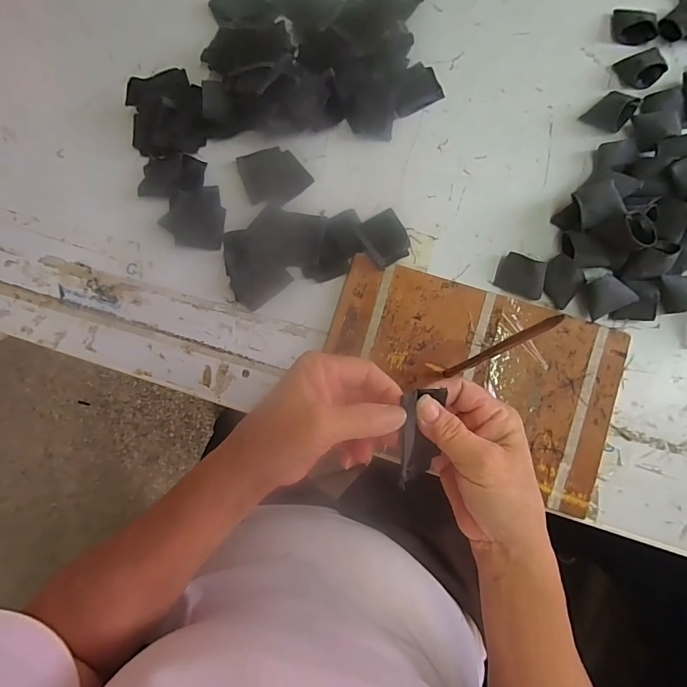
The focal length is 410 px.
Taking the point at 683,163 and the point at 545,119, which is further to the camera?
the point at 545,119

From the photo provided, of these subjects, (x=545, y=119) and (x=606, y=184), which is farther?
(x=545, y=119)

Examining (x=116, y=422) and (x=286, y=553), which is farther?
(x=116, y=422)

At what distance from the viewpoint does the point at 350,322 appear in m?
0.402

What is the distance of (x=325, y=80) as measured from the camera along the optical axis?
413 millimetres

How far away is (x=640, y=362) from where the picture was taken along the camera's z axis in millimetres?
394

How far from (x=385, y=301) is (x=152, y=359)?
0.244 meters

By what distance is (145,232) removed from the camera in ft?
1.437

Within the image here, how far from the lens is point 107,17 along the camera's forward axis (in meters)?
0.477

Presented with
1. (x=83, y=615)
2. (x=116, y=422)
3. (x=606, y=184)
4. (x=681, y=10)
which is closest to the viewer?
(x=83, y=615)

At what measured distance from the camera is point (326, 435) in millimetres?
230

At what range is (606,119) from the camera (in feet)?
1.378

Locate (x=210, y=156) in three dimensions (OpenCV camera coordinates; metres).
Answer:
(-0.143, -0.201, 0.442)

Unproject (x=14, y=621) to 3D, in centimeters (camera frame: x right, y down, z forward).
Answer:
(-17.9, 15.1, 22.3)

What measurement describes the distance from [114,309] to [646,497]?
1.813 ft

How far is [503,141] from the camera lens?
17.11 inches

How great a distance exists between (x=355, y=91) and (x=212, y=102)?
148 millimetres

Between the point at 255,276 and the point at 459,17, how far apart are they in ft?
1.194

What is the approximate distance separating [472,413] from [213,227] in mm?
317

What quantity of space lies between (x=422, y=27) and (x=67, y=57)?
407mm

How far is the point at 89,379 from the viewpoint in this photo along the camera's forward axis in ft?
4.128

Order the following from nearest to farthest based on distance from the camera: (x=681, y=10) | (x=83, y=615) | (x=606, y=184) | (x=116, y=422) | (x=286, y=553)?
(x=83, y=615), (x=286, y=553), (x=606, y=184), (x=681, y=10), (x=116, y=422)

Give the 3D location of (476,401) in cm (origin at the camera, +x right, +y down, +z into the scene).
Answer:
(8.8, 3.9, 27.2)
